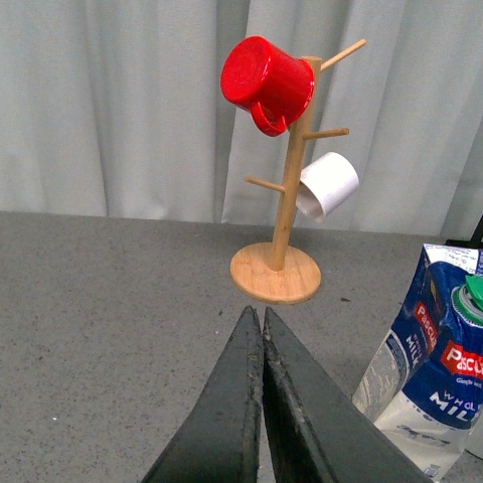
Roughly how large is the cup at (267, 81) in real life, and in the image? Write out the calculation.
True size ≈ 9.4 cm
Edge pixels: (233, 49), (302, 113)
Apparent size = √((302 − 233)² + (113 − 49)²) = 94 px
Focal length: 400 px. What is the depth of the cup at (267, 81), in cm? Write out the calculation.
Distance = focal length × true size ÷ apparent size = 400 × 9.4 ÷ 94 = 40.0 cm
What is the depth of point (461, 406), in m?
0.257
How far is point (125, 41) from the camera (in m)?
0.545
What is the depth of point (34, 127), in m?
0.610
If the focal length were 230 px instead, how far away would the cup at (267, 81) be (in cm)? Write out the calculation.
Distance = focal length × true size ÷ apparent size = 230 × 9.4 ÷ 94 = 23.0 cm
